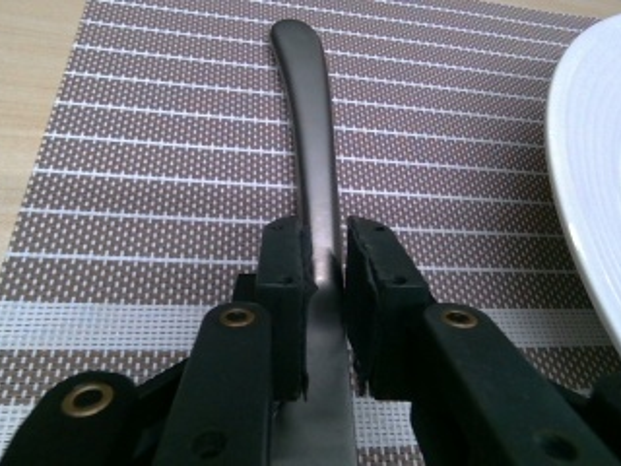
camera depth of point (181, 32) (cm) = 14.9
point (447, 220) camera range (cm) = 13.5
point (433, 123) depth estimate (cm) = 15.5
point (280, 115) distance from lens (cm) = 13.9
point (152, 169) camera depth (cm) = 12.0
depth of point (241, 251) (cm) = 11.4
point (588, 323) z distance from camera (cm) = 12.8
